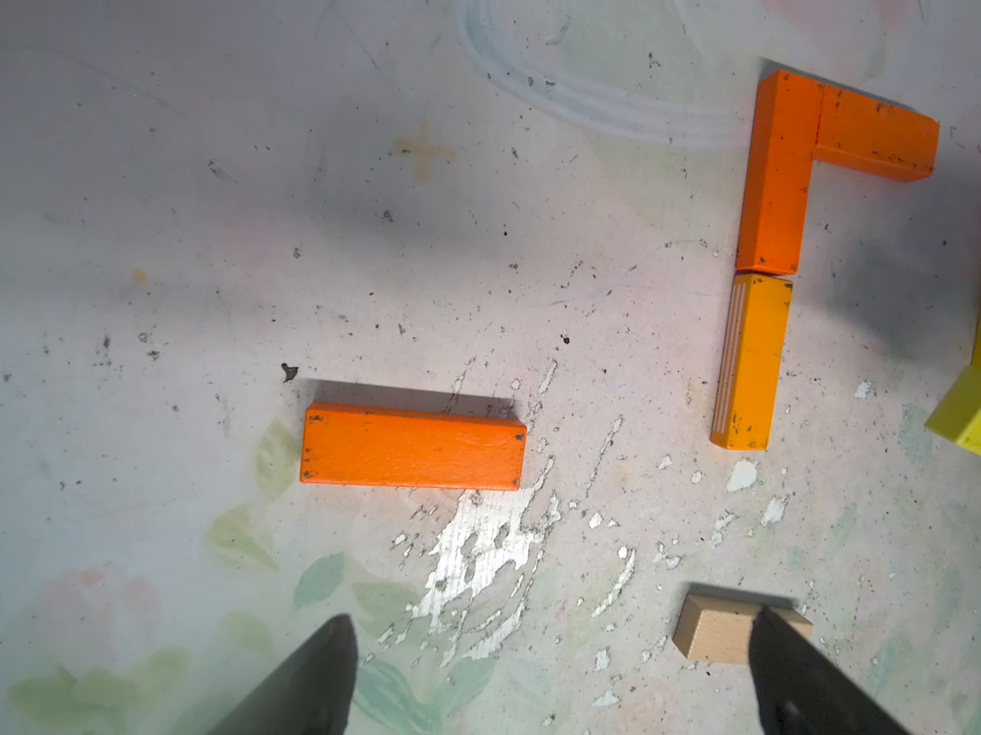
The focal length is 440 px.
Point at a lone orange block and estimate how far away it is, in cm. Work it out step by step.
Pixel: (412, 445)
Endpoints: (302, 442), (523, 462)
Span in pixels = √((523 − 302)² + (462 − 442)²) = 222 px
Real span ≈ 8.8 cm
Depth = focal length × real span ÷ span in pixels = 440 × 8.8 ÷ 222 = 17.4 cm
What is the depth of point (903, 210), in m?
0.265
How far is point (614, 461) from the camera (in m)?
0.227
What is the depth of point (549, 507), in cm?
21.9
